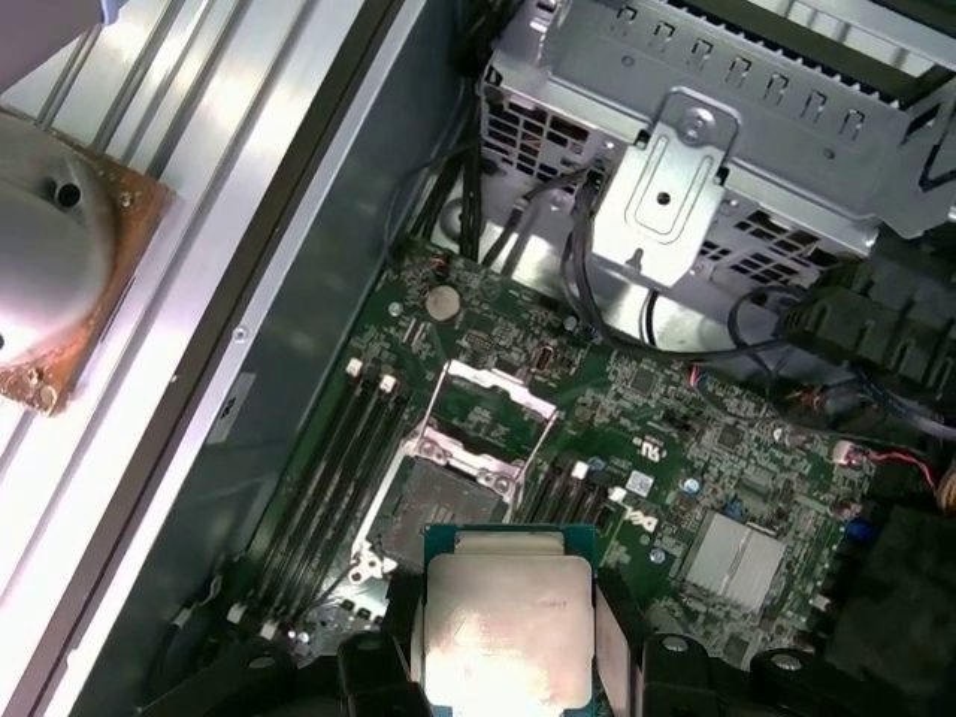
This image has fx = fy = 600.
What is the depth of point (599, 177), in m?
0.29
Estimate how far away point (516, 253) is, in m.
0.36
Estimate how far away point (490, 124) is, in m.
0.31
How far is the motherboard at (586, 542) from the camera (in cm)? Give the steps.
Real size ~ 30.2 cm
Opposite edges: (311, 418), (800, 639)
Size in pixels = sqrt((800 - 311)**2 + (639 - 418)**2) = 537 px
Distance from the camera = focal length * real size / size in pixels = 600 * 30.2 / 537 = 33.7 cm
